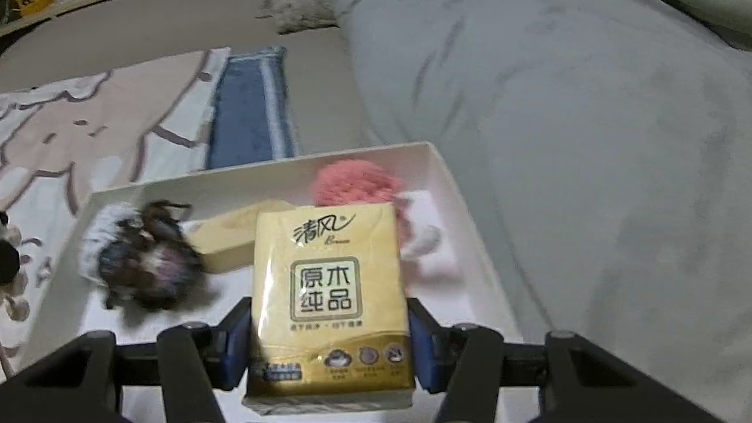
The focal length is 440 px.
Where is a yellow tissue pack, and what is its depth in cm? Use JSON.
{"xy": [329, 304], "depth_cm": 12.3}
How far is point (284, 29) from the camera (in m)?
0.74
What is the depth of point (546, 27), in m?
0.33
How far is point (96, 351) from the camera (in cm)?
7.5
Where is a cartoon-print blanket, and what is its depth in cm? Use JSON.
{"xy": [32, 152], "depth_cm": 50.5}
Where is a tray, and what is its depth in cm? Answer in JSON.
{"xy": [457, 283], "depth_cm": 30.9}
